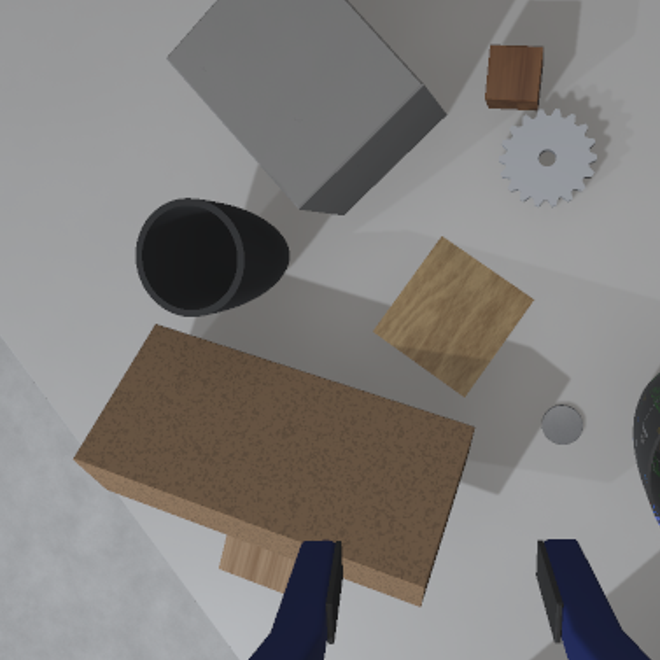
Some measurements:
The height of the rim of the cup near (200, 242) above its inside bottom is 0.074m.
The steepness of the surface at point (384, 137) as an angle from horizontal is 89°.
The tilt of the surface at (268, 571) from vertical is 90°.
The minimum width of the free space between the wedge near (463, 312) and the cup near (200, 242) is 0.051m.
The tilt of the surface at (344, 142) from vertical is 90°.
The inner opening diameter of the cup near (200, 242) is 0.042m.
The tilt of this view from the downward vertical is 19°.
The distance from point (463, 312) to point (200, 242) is 0.128m.
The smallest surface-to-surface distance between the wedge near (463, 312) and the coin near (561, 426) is 0.036m.
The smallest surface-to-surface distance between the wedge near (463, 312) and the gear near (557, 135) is 0.034m.
